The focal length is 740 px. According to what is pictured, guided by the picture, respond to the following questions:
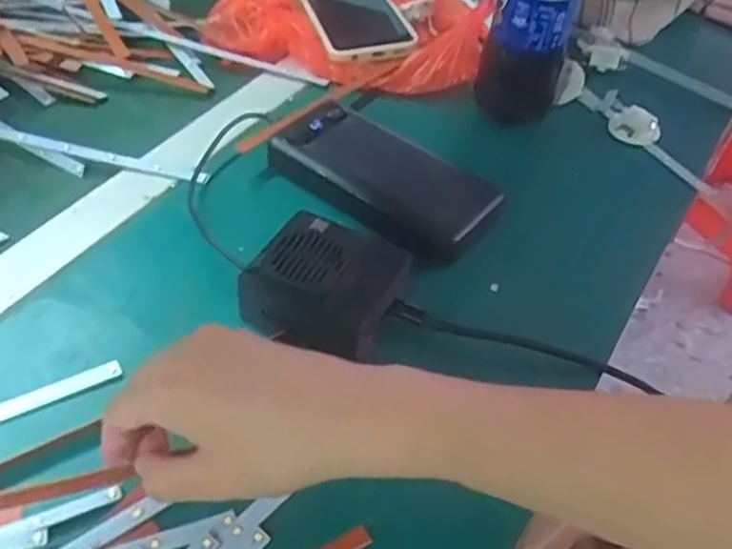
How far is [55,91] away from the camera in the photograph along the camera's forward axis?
0.563 m

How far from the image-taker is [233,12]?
618 millimetres

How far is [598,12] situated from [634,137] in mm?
146

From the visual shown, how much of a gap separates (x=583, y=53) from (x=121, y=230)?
0.409 m

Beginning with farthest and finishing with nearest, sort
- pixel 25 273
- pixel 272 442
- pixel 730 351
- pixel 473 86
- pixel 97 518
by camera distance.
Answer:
pixel 730 351
pixel 473 86
pixel 25 273
pixel 97 518
pixel 272 442

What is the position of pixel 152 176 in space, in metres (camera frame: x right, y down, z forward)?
(-0.145, -0.066, 0.503)

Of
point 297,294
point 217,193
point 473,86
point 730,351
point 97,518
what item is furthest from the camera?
point 730,351

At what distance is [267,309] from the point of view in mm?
412

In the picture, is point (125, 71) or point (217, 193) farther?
point (125, 71)

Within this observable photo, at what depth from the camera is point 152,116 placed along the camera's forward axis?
559 millimetres

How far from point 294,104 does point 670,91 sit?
32.1 centimetres

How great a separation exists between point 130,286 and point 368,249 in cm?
14.0

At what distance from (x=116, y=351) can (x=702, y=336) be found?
128.4 centimetres

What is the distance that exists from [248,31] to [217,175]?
167mm

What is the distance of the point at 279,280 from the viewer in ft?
1.296

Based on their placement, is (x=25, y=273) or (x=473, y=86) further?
(x=473, y=86)

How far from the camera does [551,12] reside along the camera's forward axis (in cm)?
50.2

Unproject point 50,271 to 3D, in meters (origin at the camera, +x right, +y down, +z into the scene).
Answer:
(-0.191, -0.002, 0.450)

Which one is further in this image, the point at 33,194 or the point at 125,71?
the point at 125,71

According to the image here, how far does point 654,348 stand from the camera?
1387mm

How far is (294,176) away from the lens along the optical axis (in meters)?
0.505

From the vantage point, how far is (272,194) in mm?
512

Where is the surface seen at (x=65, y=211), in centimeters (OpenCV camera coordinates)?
(-19.6, -4.1, 48.6)
